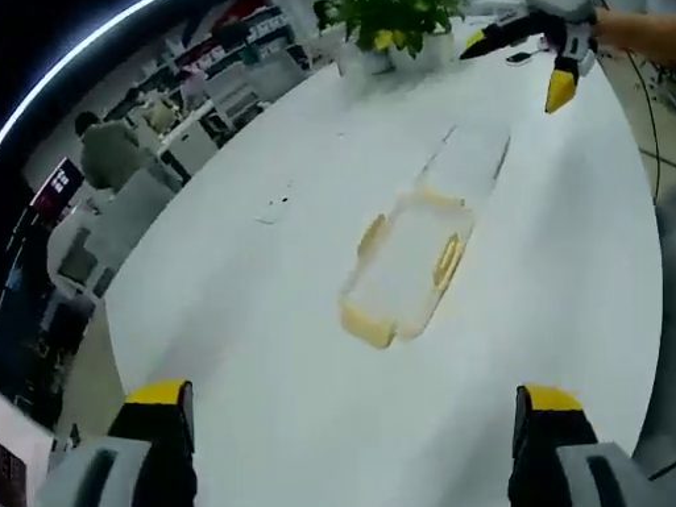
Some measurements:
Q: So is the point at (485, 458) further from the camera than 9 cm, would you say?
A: yes
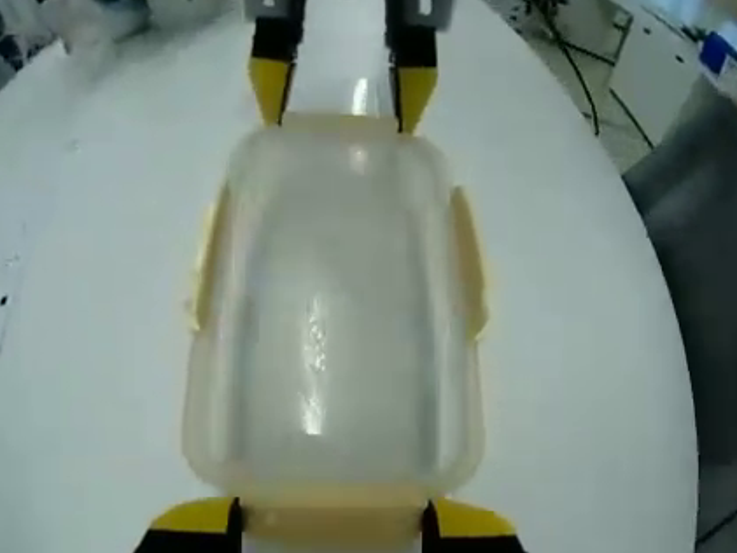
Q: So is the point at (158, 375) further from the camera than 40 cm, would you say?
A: no
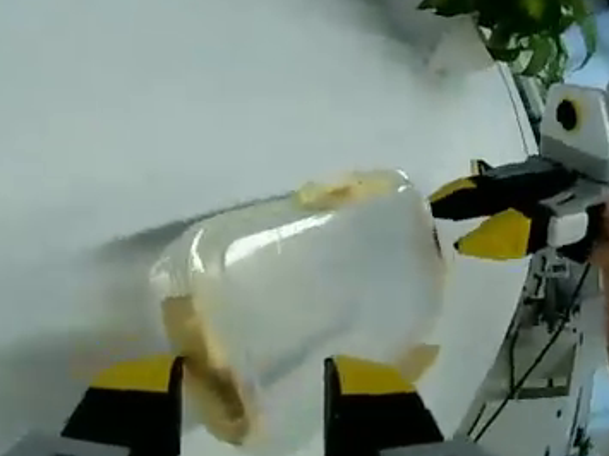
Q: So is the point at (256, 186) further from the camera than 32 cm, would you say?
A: no
